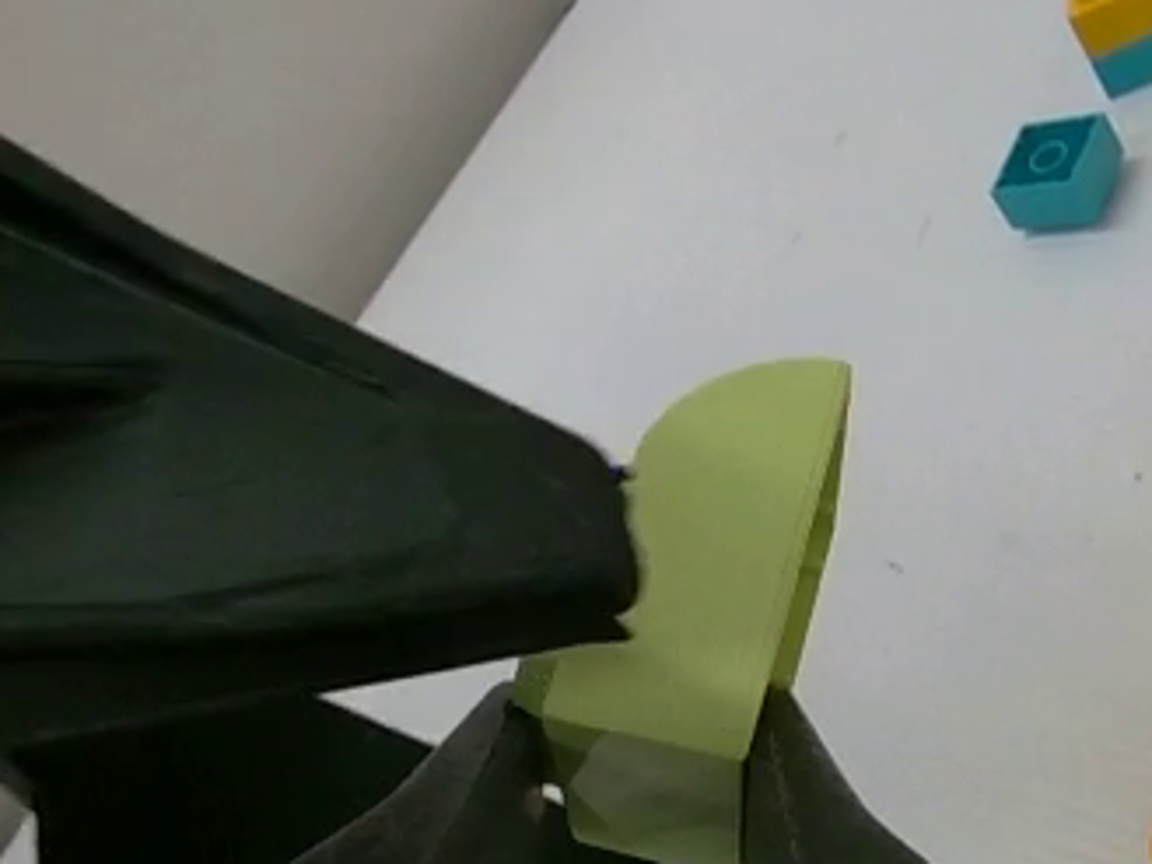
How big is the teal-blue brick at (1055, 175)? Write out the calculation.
Real size ~ 4.0 cm
Edge pixels: (994, 186), (1119, 165)
Size in the image = sqrt((1119 - 994)**2 + (186 - 165)**2) = 127 px
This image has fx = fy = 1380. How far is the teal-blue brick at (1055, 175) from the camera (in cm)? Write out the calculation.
Depth = focal length * real size / size in the image = 1380 * 4.0 / 127 = 43.5 cm
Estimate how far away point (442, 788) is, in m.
0.111
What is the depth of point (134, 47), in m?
0.733
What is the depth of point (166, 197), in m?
0.750
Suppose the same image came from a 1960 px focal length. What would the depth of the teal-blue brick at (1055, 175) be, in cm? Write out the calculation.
Depth = focal length * real size / size in the image = 1960 * 4.0 / 127 = 61.7 cm
